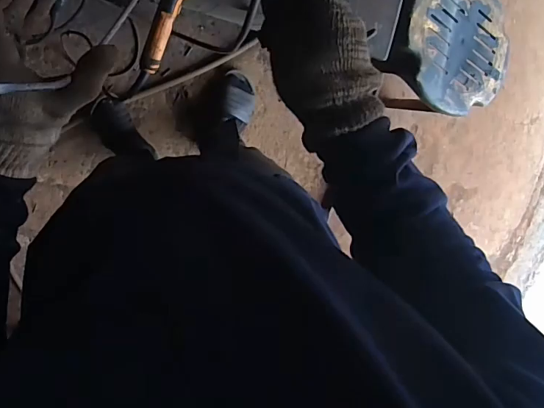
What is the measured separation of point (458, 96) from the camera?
932 mm

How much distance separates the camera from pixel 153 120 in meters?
1.201

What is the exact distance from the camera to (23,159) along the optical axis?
278 mm

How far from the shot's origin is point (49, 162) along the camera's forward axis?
116.2 cm

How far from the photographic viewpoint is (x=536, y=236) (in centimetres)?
215.4

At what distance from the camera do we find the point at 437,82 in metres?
0.907

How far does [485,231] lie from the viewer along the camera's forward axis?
1.907 meters

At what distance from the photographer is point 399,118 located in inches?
56.76

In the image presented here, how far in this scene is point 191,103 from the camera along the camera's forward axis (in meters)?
1.212
